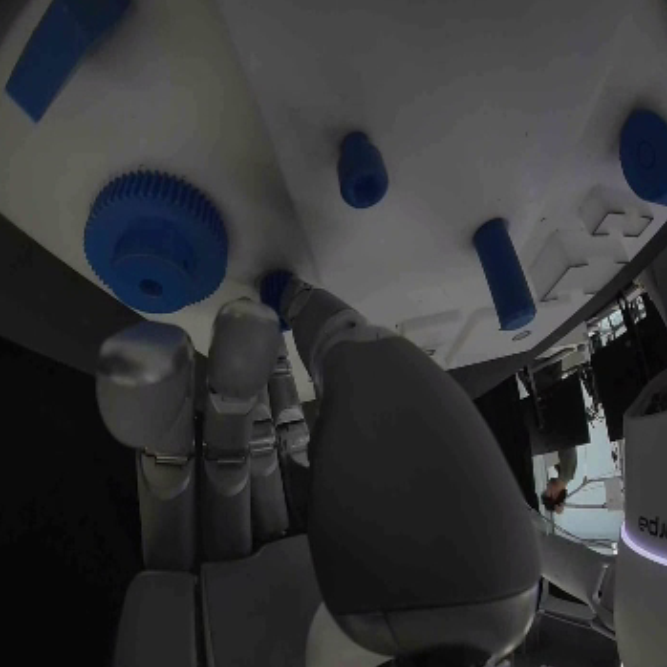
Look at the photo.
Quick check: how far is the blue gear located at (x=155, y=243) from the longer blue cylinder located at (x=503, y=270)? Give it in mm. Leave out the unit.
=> 130
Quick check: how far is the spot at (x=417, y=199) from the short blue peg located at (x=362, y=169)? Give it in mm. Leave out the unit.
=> 36
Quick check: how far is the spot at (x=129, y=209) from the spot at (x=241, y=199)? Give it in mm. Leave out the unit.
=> 41
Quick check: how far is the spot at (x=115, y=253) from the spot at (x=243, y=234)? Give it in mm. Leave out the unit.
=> 53
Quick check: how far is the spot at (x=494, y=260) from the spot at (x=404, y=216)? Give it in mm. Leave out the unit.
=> 40
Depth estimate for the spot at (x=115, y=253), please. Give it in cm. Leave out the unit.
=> 7.5
